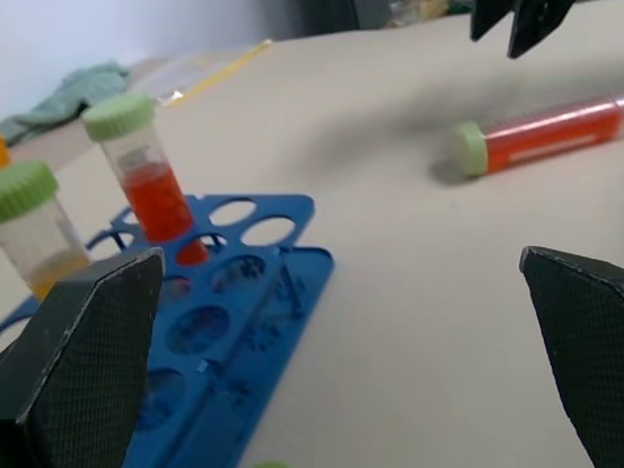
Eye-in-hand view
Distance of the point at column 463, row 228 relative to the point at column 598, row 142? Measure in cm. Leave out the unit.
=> 12.0
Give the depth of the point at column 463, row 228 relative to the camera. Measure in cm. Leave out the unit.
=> 29.6
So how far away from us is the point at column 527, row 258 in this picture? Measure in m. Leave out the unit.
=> 0.103
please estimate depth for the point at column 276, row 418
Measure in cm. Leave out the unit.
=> 21.6
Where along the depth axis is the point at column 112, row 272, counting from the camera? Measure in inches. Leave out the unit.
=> 3.1
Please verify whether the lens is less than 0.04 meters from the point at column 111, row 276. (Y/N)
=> N.
